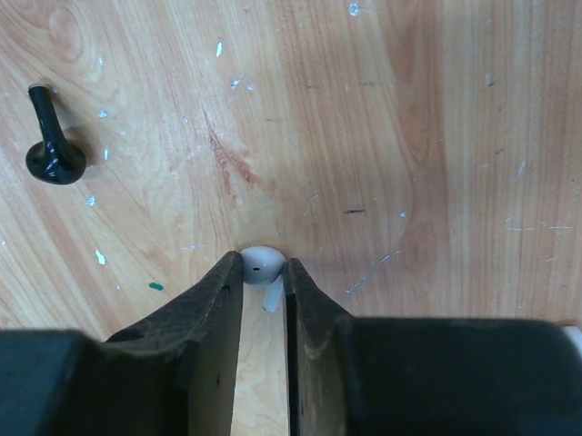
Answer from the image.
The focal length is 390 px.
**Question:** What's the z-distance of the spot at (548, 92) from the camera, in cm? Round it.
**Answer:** 12 cm

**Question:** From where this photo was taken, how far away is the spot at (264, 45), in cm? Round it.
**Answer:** 11 cm

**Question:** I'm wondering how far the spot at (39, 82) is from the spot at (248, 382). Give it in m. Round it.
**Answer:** 0.15 m

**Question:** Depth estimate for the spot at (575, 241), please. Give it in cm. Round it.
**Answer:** 14 cm

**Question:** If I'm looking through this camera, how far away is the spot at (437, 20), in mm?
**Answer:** 109 mm

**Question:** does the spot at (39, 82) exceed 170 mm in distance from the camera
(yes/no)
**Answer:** no

